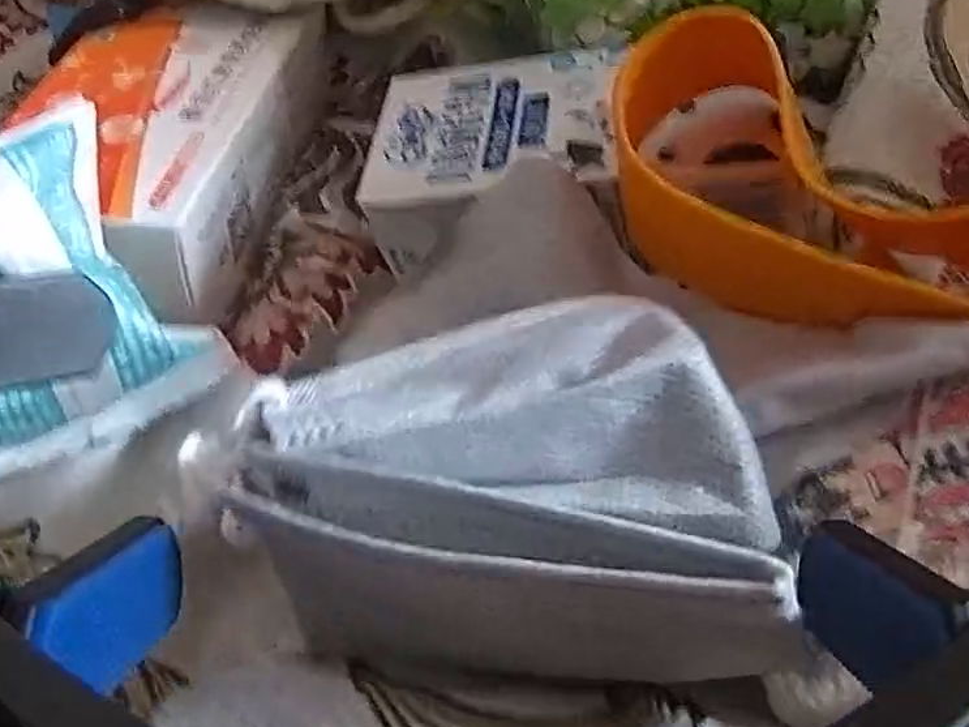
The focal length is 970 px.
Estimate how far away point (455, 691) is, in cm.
14.6
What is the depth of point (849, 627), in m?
0.104
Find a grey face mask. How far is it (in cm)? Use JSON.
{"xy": [540, 491], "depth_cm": 13.2}
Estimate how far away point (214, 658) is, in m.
0.164
